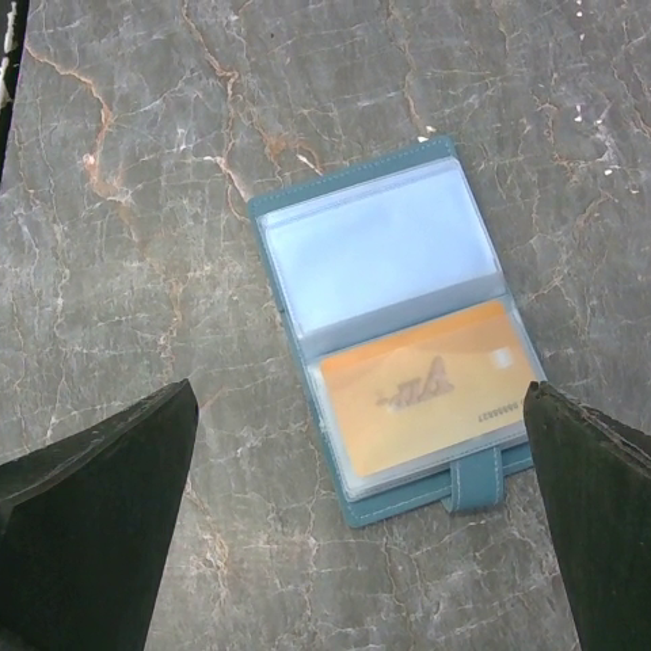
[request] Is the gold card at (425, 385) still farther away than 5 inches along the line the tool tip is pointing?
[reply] No.
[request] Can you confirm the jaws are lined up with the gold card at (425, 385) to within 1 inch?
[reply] No.
